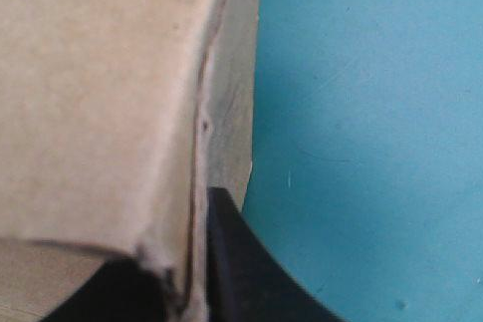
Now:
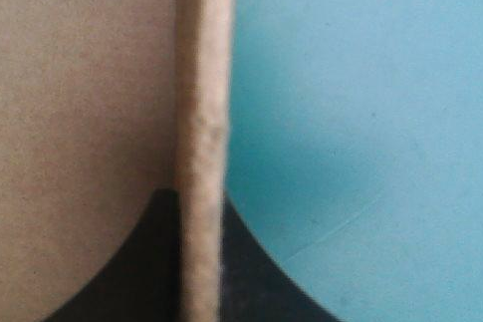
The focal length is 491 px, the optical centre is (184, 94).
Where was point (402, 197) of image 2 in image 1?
[376, 47]
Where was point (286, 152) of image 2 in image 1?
[299, 25]
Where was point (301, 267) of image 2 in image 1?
[312, 98]
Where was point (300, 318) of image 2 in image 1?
on the gripper
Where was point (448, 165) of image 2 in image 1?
[404, 24]
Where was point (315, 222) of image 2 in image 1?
[320, 68]
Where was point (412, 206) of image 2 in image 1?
[383, 52]
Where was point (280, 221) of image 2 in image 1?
[297, 69]
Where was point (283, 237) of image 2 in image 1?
[300, 79]
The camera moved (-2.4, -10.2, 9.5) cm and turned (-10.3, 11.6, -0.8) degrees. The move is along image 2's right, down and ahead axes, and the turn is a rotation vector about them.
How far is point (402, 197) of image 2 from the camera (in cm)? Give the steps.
Match in image 1: (376, 47)
Lens distortion: small
With the camera's turn undone = (376, 47) rotated by (10.3, -11.6, 0.8) degrees = (274, -38)
Shift in y = -38 - 197 = -235 px
Pixels from centre = -38 - 94 = -132 px
Depth = (focal length · move down - pixels from centre · move ahead) / shift = (491 · (-10.2) - (-132) · 9.5) / (-235) = (-5008.2 - (-1254)) / (-235) = -3754.2 / (-235) = 16.0 cm
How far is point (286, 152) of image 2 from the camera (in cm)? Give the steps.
Match in image 1: (299, 25)
Lens distortion: small
With the camera's turn undone = (299, 25) rotated by (10.3, -11.6, 0.8) degrees = (202, -64)
Shift in y = -64 - 152 = -216 px
Pixels from centre = -64 - 94 = -158 px
Depth = (focal length · move down - pixels from centre · move ahead) / shift = (491 · (-10.2) - (-158) · 9.5) / (-216) = (-5008.2 - (-1501)) / (-216) = -3507.2 / (-216) = 16.2 cm
